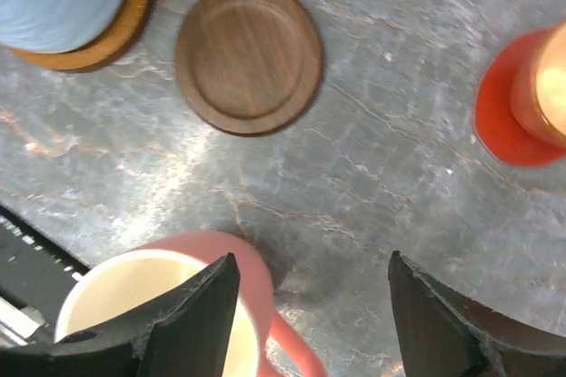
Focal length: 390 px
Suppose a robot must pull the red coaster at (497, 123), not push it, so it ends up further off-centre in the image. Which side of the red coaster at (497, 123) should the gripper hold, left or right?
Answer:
right
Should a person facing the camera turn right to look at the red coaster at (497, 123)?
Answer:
no
